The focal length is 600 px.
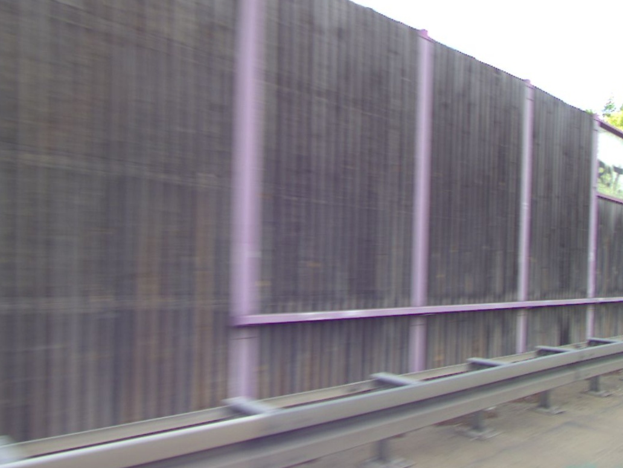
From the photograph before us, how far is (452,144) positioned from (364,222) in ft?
4.90

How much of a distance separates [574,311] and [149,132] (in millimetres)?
6235

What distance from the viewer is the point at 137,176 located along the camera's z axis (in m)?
3.37

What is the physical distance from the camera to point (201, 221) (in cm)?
371

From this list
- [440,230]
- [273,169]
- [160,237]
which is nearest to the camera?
[160,237]

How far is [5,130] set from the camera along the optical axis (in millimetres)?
2789

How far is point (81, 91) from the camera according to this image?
3.18 meters

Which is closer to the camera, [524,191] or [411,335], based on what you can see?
[411,335]

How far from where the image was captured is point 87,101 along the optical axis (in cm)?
317

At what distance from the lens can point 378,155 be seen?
196 inches

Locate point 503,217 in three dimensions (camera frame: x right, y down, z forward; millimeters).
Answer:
(2004, -161, 6463)

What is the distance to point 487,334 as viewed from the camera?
6223 mm

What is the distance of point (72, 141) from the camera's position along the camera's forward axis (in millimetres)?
3086

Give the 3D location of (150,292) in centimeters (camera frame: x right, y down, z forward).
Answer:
(-94, 33, 343)

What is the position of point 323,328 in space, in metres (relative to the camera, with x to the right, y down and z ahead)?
(0.09, 0.68, 4.47)

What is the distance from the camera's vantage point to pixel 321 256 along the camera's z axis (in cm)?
450

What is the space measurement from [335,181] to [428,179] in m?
1.28

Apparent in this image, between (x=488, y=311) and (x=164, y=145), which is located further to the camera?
(x=488, y=311)

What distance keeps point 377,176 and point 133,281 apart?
7.72 ft

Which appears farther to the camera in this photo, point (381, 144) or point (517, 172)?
point (517, 172)

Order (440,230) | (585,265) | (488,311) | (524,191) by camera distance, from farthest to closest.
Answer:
(585,265) → (524,191) → (488,311) → (440,230)

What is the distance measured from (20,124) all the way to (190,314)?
4.70 feet

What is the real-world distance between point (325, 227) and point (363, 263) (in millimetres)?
526
